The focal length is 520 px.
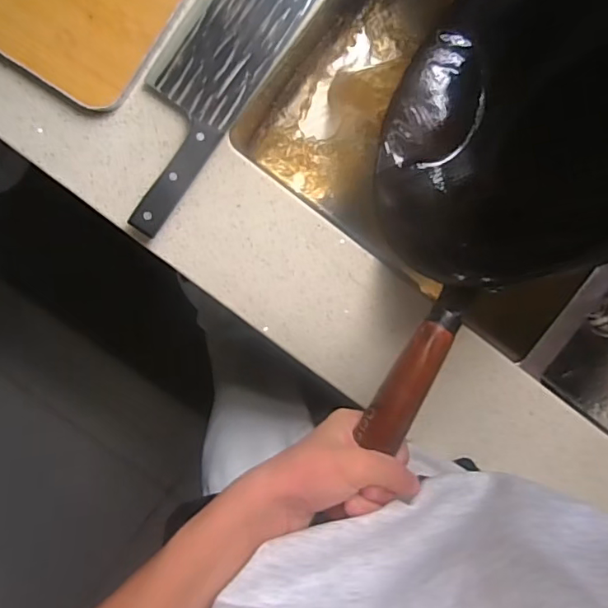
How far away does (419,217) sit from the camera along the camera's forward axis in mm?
533

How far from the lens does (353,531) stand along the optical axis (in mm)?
363

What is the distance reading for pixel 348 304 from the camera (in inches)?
19.93

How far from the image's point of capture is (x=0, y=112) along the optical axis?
0.443 m

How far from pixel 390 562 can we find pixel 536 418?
24.0 centimetres

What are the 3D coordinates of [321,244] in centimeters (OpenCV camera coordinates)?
(1.6, -6.1, 49.4)

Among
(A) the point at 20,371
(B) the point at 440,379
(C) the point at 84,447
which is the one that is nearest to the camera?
(B) the point at 440,379

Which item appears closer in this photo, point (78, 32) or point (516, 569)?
point (516, 569)

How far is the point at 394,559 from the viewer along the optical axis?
38.4 centimetres

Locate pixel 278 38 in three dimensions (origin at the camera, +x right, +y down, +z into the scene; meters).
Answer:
(-0.023, -0.243, 0.443)

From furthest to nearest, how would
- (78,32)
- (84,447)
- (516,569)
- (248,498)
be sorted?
(84,447) > (78,32) > (248,498) > (516,569)

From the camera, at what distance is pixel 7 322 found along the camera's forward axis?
1.445 m

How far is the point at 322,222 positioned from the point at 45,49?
29.1cm

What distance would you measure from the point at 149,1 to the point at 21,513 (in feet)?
5.153

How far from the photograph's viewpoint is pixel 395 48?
65.8cm

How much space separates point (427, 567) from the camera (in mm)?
359

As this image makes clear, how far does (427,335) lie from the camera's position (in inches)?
15.49

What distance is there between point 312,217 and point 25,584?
5.241ft

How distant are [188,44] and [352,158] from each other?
30.2cm

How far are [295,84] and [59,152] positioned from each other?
0.287 metres

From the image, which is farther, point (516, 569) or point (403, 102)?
point (403, 102)

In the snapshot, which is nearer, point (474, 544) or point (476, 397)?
point (474, 544)

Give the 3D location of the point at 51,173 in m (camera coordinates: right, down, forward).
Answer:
(-0.234, -0.124, 0.459)
